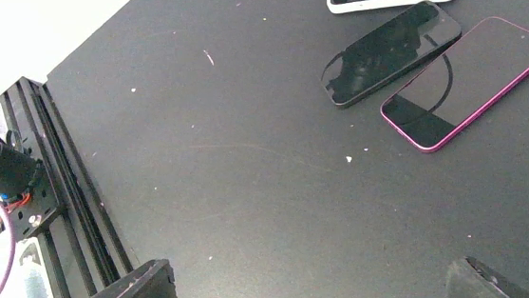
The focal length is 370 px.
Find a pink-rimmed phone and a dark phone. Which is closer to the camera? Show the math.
Pink-rimmed phone: pixel (499, 52), depth ≈ 33.5 cm
Dark phone: pixel (423, 30), depth ≈ 38.2 cm
Depths: 33.5 < 38.2
Closer to the camera: pink-rimmed phone
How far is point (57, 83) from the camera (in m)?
0.657
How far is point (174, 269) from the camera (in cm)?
36.4
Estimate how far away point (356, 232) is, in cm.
31.3
